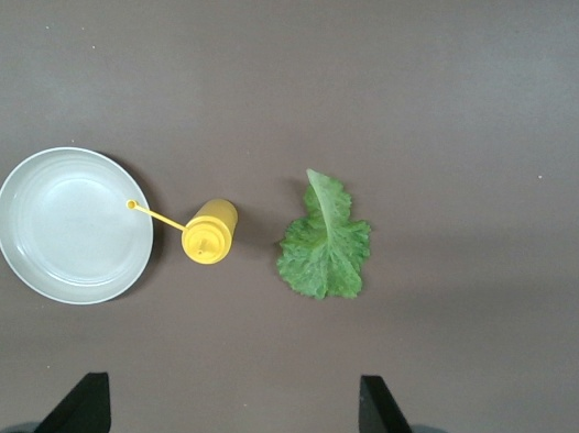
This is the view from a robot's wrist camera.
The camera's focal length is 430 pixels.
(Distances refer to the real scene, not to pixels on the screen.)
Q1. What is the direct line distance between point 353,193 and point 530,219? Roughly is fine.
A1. 226 mm

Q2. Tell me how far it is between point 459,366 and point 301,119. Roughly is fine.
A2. 391 mm

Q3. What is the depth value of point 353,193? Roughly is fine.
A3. 541 mm

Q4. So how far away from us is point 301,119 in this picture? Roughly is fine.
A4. 524 mm

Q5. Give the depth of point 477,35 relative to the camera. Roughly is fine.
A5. 515 mm

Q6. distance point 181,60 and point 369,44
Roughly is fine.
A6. 224 mm

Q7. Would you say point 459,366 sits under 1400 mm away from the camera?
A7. yes

